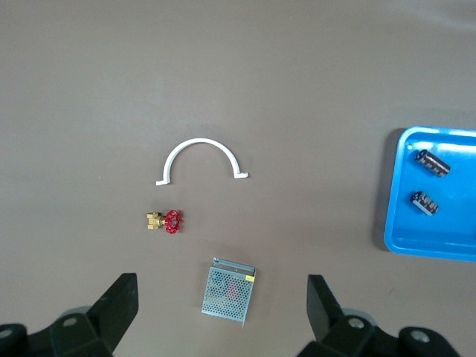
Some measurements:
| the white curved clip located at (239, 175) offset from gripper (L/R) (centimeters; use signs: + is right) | +0.7 |
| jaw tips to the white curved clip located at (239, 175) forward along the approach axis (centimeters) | 44.6 |
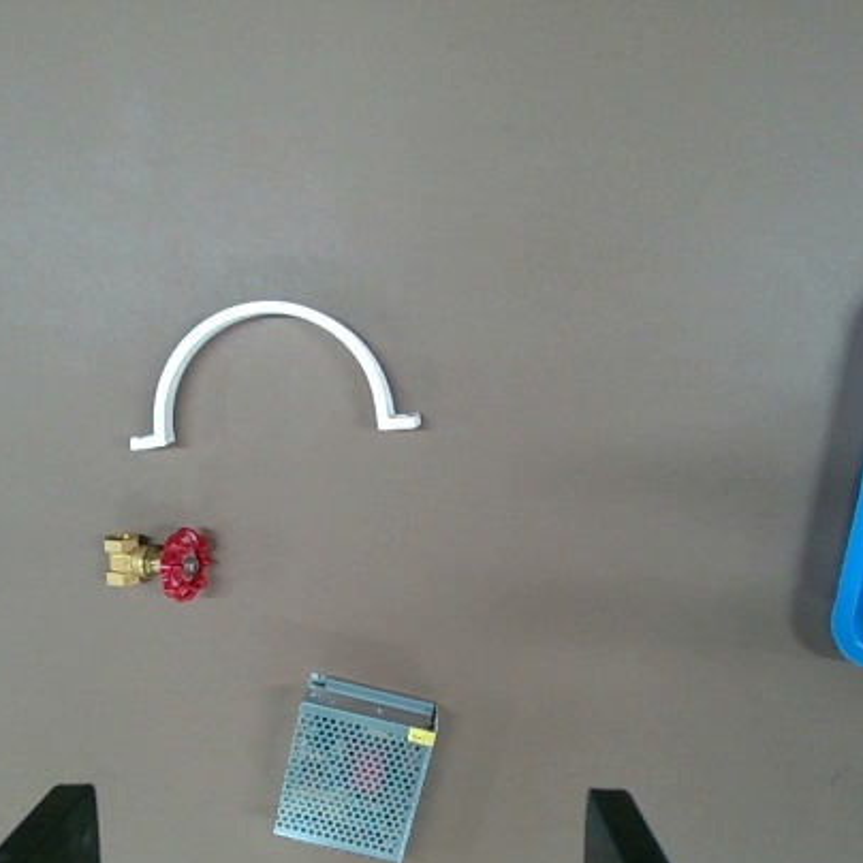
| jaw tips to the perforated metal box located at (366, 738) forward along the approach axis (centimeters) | 41.7 |
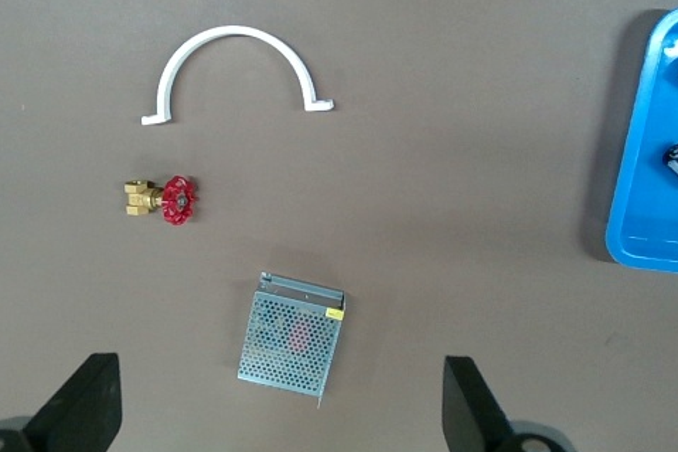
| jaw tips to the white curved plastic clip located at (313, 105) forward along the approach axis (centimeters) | 39.9 |
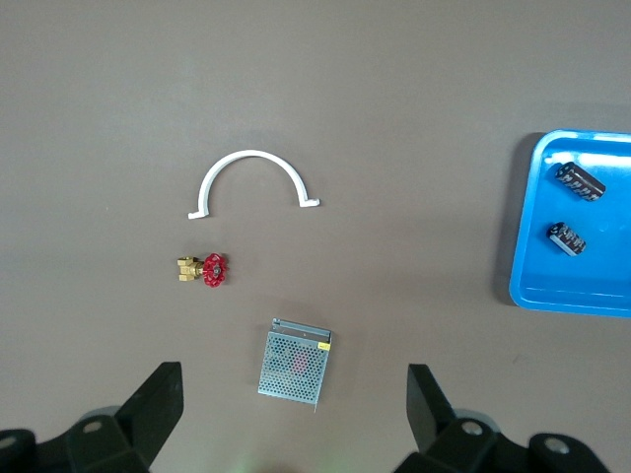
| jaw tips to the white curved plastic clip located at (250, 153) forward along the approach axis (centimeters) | 41.0 |
